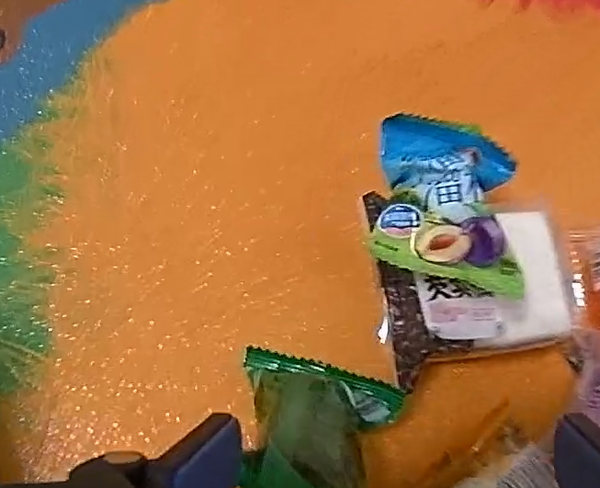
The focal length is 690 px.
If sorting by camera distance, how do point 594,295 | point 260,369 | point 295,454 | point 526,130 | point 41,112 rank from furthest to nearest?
point 526,130
point 41,112
point 594,295
point 260,369
point 295,454

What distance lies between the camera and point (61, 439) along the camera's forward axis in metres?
0.21

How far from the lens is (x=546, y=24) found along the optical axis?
32.0 centimetres

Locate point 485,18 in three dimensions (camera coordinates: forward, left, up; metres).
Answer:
(0.315, -0.089, 0.112)

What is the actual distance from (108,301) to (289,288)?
66mm

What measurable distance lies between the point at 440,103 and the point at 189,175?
0.368 feet

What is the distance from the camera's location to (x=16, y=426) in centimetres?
21.5

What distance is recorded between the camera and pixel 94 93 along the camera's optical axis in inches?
10.71

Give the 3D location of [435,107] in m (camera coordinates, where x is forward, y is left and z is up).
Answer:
(0.288, -0.058, 0.059)

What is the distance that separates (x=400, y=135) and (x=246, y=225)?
0.229 ft

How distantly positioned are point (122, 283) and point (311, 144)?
9.2 centimetres

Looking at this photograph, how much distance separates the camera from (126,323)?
0.23 meters

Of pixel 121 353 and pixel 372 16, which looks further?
pixel 372 16

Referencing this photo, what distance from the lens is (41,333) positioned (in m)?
0.23

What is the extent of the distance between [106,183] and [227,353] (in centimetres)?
8.1

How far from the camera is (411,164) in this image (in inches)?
8.32

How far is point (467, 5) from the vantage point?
1.040 feet

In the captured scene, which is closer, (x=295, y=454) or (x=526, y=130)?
(x=295, y=454)

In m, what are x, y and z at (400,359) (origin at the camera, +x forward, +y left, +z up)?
(0.222, -0.033, -0.038)

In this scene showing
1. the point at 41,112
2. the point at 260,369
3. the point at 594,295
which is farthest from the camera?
the point at 41,112

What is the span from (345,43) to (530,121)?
90 mm

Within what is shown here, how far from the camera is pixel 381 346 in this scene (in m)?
0.24

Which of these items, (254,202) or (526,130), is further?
(526,130)
